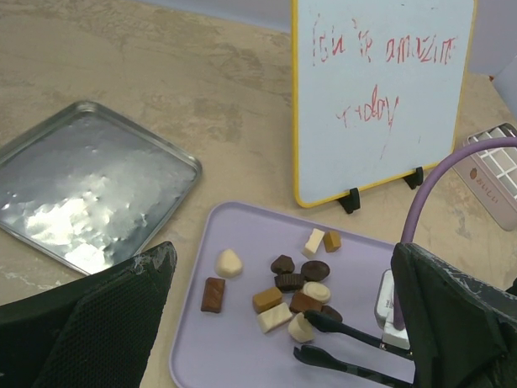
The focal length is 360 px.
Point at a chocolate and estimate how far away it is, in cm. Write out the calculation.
Pixel: (316, 269)
Edges: (301, 269), (329, 272)
Size in the image = √((329 - 301)² + (272 - 269)²) = 28 px
Physical size ≈ 3.5 cm
Distance = focal length × physical size / size in the image = 360 × 3.5 / 28 = 45.0 cm
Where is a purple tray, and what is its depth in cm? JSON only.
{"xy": [227, 356], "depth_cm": 37.0}
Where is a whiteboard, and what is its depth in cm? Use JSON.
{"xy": [382, 34], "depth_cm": 46.5}
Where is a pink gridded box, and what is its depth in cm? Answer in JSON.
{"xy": [516, 186], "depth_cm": 65.5}
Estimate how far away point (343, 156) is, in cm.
49.5
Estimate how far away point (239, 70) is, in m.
0.618
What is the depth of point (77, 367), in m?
0.085
